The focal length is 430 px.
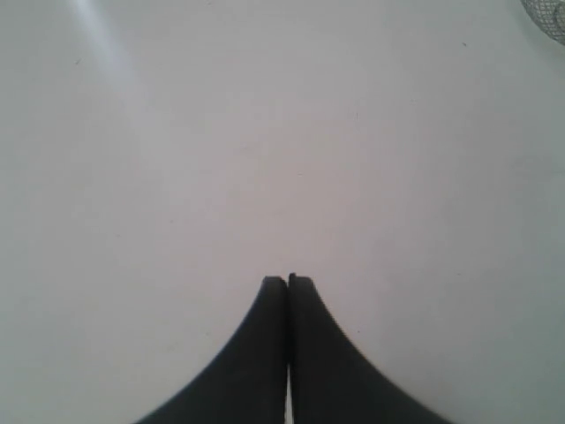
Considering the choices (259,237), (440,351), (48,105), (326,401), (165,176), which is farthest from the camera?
(48,105)

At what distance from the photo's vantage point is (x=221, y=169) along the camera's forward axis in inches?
12.12

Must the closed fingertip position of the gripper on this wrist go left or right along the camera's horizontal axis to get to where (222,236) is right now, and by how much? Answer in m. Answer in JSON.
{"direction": "left", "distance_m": 0.038}

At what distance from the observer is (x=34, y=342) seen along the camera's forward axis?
239mm

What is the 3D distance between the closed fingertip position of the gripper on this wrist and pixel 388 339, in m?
0.115

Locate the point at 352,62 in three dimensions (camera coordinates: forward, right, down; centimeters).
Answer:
(37.3, 6.1, -11.1)

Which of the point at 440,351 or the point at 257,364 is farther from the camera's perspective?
the point at 440,351

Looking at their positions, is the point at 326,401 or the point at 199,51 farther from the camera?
the point at 199,51

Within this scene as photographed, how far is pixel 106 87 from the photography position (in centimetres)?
39.9

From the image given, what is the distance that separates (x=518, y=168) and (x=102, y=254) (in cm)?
26.4

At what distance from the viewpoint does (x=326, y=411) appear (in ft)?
0.200

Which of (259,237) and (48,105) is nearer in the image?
(259,237)

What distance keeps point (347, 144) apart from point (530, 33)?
0.198 meters

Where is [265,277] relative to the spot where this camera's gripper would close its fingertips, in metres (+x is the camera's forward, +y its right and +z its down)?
(0.123, -0.010, 0.016)

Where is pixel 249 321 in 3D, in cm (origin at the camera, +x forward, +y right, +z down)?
(9.1, -0.7, 2.7)

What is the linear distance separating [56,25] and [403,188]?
445 mm

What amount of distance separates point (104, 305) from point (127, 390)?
53 mm

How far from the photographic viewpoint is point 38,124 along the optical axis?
0.373 meters

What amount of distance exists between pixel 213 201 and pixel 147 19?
290mm

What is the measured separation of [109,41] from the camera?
18.00 inches

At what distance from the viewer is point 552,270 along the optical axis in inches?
8.86

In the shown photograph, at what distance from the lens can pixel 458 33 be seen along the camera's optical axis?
380mm

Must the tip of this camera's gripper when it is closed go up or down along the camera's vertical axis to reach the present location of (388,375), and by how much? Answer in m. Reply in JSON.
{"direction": "down", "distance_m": 0.054}

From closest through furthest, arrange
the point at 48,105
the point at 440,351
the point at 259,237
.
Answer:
the point at 440,351, the point at 259,237, the point at 48,105

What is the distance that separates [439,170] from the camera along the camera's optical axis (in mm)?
280

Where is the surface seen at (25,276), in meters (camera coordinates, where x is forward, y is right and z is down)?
(0.268, -0.156, 0.052)

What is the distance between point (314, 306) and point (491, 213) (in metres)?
0.195
